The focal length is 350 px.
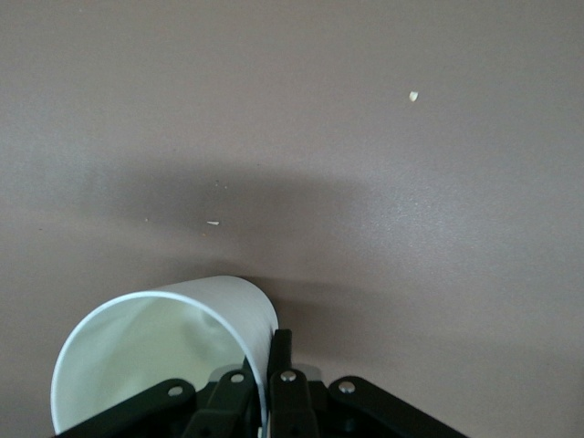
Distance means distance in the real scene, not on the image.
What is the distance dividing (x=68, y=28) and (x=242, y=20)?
10.0 cm

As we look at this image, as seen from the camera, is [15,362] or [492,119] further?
[15,362]

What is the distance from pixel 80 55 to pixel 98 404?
0.602 feet

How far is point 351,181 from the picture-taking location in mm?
190

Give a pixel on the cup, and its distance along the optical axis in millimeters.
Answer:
(164, 351), 178 millimeters

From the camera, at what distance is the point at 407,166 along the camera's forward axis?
0.616 ft

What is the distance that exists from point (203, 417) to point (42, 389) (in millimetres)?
178

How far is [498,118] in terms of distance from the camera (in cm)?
18.4

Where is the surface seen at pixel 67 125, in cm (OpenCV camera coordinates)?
(-13.0, -5.5, 20.1)

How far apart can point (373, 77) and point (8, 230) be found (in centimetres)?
22.6

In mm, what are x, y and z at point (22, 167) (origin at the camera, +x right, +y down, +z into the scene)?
(-159, -31, 204)

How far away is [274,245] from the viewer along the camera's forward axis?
0.194 m

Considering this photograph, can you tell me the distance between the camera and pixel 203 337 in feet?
0.647

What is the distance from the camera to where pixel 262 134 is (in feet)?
0.634

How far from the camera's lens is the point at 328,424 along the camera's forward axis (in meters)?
0.107

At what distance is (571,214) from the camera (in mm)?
182
